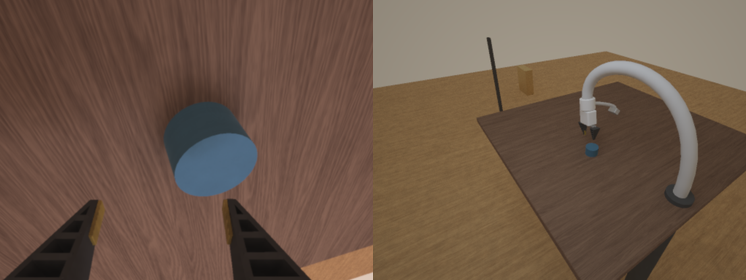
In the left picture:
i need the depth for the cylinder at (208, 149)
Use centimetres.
About 15.6 centimeters.
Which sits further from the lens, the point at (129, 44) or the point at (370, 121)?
The point at (370, 121).
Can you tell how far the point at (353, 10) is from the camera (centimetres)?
About 16.4 centimeters.
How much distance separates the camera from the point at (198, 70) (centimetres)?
About 16.2 centimeters.
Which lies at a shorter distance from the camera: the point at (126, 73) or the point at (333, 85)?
The point at (126, 73).
